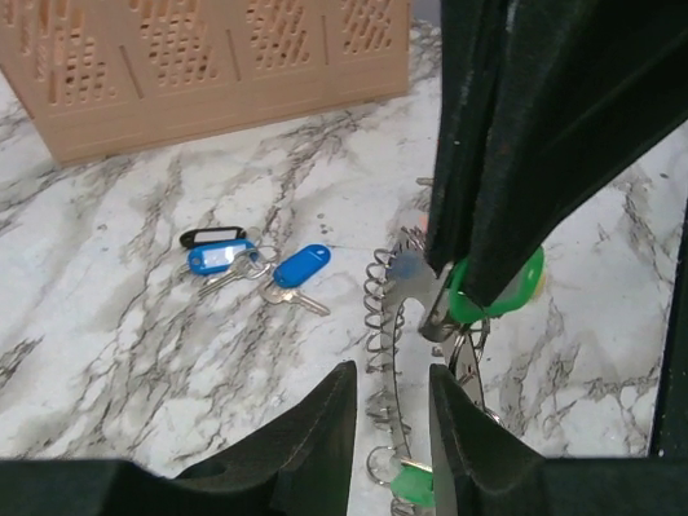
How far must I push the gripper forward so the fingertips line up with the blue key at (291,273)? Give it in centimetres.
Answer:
17.1
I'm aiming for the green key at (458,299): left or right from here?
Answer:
right
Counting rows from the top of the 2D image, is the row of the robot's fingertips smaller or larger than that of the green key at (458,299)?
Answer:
larger
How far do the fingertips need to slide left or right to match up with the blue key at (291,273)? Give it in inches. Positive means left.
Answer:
3.2
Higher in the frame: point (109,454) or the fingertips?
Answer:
the fingertips
